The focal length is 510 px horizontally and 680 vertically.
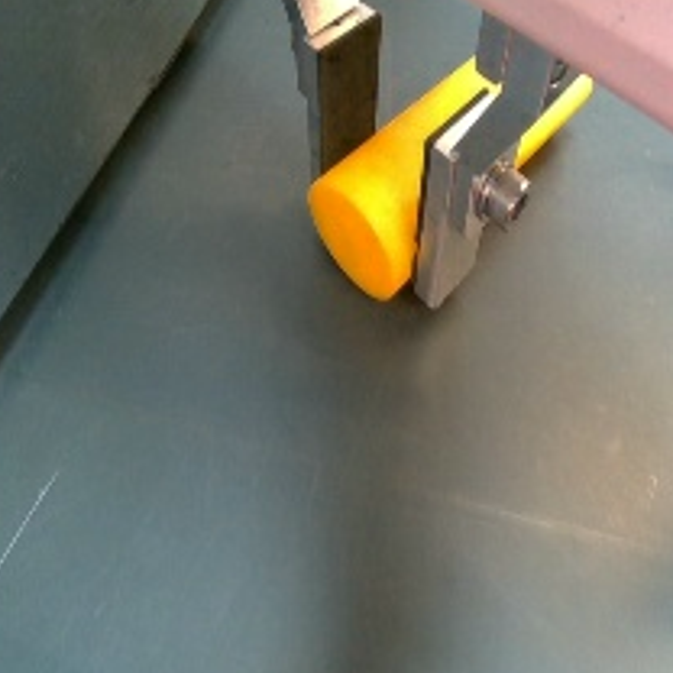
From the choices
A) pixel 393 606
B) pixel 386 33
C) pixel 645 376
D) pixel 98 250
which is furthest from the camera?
pixel 386 33

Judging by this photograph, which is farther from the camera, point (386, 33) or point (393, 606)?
point (386, 33)

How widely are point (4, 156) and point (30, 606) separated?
9.3 centimetres

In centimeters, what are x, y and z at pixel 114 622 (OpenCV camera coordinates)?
(-4.7, 4.6, 11.1)

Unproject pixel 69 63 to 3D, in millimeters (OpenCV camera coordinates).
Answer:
(-86, -66, 164)

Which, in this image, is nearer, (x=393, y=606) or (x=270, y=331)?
(x=393, y=606)

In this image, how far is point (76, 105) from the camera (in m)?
0.163

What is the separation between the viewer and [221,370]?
0.457 ft

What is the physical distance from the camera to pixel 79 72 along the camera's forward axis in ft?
0.543

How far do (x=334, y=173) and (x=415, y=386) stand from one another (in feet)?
0.159

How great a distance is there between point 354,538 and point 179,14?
0.554 ft

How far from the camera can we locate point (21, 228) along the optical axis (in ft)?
0.477

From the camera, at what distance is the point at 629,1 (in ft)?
0.168

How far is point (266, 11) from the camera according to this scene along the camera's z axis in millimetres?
224

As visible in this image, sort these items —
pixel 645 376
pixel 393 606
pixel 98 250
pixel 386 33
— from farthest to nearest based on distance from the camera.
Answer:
pixel 386 33, pixel 98 250, pixel 645 376, pixel 393 606

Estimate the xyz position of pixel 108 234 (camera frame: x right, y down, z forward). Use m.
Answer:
(-0.072, -0.024, 0.163)

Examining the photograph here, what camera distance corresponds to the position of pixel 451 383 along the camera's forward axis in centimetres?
13.6

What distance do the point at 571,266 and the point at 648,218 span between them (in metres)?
0.035

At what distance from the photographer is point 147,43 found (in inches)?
7.36

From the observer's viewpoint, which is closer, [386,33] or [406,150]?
[406,150]

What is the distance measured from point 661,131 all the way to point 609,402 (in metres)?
0.102

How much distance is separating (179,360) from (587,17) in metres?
0.116

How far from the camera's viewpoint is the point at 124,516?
4.77 inches
